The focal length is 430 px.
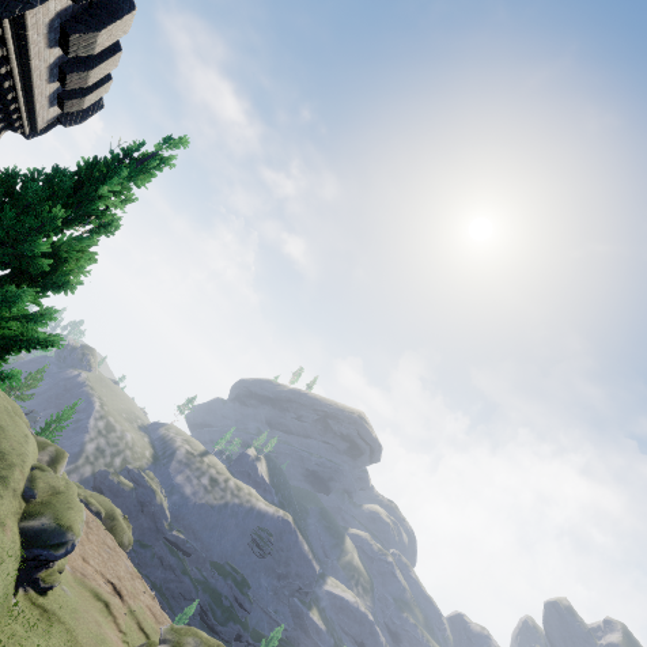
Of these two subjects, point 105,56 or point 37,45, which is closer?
point 37,45

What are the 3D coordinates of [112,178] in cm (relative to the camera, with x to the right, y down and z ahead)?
(-341, -239, 694)

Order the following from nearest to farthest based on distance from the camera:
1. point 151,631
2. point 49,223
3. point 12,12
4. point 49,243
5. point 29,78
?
point 49,223 → point 49,243 → point 12,12 → point 29,78 → point 151,631

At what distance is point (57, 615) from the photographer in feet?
114

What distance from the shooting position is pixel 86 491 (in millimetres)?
69163

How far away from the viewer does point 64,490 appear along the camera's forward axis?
136 feet

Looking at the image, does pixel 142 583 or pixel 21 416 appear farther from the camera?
pixel 142 583

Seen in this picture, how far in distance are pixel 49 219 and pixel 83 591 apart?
49.7m

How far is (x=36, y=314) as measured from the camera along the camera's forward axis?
6.18 meters

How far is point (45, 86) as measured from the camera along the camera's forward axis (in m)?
12.5

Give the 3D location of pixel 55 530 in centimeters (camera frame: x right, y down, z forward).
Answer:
(-2071, 1570, 3539)

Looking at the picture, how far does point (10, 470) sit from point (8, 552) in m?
9.68

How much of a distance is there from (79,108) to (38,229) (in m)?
12.0

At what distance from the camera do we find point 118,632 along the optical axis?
41662 mm

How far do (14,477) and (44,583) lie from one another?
28.2 feet

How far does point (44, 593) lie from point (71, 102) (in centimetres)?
3788

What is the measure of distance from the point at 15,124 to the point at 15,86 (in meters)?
3.55

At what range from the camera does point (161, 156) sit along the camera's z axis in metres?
7.64

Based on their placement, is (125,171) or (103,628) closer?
(125,171)

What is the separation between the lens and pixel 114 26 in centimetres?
1032

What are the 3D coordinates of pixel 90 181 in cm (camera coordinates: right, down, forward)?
(-375, -234, 692)

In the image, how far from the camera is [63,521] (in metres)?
36.2

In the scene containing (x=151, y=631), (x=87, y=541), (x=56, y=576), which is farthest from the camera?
(x=87, y=541)
